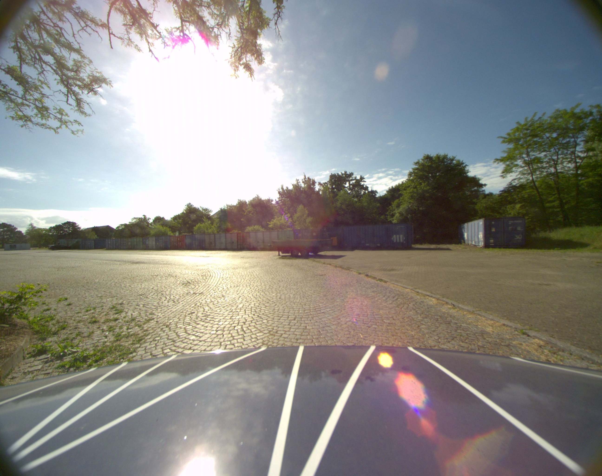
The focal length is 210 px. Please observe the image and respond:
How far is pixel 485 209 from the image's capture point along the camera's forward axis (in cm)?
3882

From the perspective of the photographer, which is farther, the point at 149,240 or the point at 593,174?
the point at 149,240

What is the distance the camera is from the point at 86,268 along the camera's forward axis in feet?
46.1

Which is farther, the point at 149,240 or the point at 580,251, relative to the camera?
the point at 149,240

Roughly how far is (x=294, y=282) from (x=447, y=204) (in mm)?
33855

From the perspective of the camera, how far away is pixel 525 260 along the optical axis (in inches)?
426

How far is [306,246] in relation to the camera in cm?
1710

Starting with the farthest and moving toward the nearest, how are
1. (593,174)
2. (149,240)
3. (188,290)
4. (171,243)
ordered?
(149,240) > (171,243) > (593,174) > (188,290)

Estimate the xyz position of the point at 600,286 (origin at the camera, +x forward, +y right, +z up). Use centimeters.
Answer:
(587, 829, -127)

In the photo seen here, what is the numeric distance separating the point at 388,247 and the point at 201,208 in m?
68.5

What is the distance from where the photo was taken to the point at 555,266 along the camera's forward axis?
350 inches

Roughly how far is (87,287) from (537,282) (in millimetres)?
15133

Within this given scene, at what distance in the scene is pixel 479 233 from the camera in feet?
64.7

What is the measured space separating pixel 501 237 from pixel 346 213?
1157 inches

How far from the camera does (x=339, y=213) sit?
48.8m

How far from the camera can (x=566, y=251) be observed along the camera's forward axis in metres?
13.3

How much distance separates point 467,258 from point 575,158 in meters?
26.5

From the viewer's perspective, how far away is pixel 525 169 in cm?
2780

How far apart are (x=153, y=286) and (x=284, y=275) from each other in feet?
16.2

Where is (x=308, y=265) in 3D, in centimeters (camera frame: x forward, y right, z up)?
(1255, 35, -149)

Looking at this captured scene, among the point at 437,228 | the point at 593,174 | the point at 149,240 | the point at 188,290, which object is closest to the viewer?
the point at 188,290

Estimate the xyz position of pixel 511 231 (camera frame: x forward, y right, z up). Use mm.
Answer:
(17127, 16941, 699)

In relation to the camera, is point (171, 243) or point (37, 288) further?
point (171, 243)
